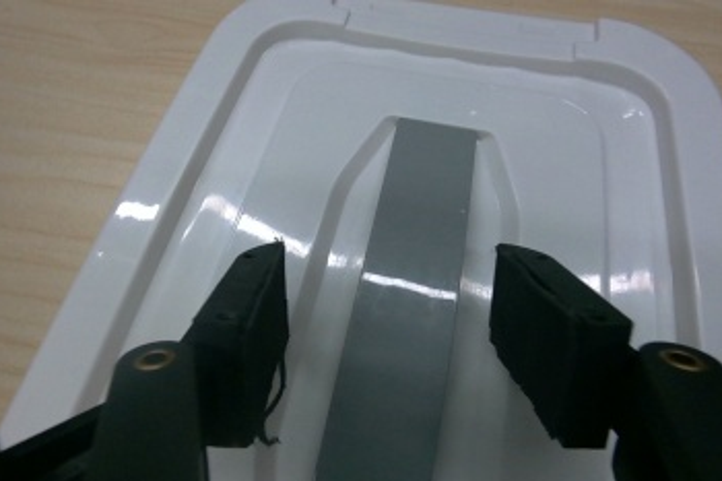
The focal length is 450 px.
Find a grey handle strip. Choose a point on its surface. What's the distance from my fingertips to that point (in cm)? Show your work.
Where the fingertips would meet: at (387, 273), depth ≈ 11.2 cm
Grey handle strip: at (409, 279), depth ≈ 11.7 cm
Forward = object depth − fingertip depth = 11.7 − 11.2 = 0.5 cm
Right of the fingertips ≈ 0.6 cm
Down from the fingertips ≈ 0.2 cm
Total distance = √(forward² + right² + down²) = √(0.5² + 0.6² + 0.2²) = 0.8 cm
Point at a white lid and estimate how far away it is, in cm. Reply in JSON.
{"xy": [223, 176], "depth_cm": 13.8}
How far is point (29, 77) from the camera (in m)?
0.168
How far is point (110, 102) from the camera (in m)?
0.161
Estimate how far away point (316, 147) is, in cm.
14.1
